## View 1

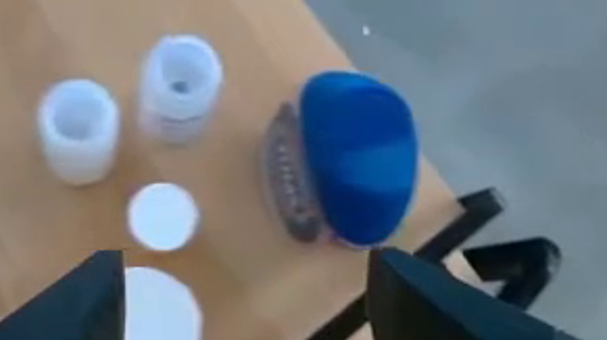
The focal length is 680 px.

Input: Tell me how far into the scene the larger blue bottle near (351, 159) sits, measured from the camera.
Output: 254 millimeters.
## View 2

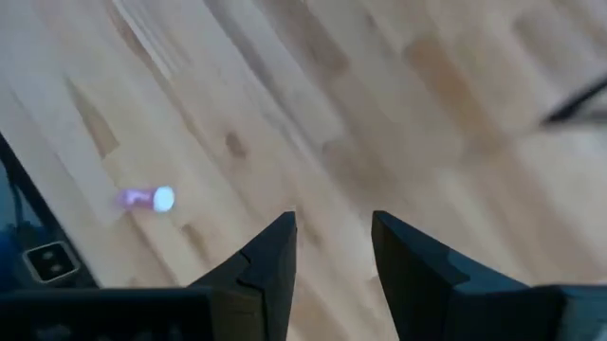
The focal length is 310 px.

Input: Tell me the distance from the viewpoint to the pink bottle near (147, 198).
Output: 359 millimeters.
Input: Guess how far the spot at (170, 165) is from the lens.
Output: 357 millimeters.
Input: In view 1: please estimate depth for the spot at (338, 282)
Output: 330 millimeters.
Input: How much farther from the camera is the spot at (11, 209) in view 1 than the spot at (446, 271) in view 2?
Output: 232 millimeters.
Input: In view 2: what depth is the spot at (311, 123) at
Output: 328 millimeters.
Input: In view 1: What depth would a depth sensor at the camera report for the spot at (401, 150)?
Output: 258 millimeters.
